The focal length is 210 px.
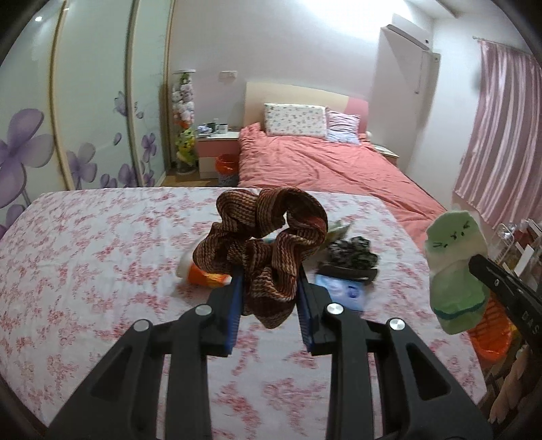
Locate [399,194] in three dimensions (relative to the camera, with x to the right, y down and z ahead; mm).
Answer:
(871, -184, 1215)

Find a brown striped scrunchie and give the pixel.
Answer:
(268, 237)

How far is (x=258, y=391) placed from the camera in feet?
0.546

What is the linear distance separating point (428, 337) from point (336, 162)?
1505 mm

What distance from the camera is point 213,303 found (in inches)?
3.27

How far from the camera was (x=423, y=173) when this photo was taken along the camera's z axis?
2.437 metres

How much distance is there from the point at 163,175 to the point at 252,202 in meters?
2.252

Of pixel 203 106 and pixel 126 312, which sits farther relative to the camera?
pixel 203 106

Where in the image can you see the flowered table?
(85, 257)

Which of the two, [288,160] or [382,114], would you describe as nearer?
[288,160]

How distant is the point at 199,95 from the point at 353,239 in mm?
2231

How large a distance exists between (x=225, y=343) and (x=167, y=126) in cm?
236.8

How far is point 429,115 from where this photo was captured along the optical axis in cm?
210.4

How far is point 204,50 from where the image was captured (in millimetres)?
1535

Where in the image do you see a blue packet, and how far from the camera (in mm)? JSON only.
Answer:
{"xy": [342, 291], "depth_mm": 258}

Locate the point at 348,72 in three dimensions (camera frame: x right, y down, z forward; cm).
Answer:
(91.6, -174.1, 185.6)

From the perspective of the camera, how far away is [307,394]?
0.546ft

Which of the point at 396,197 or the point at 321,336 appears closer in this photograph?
the point at 321,336

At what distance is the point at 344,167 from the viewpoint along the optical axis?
4.894 ft

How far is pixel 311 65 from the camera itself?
1792 millimetres
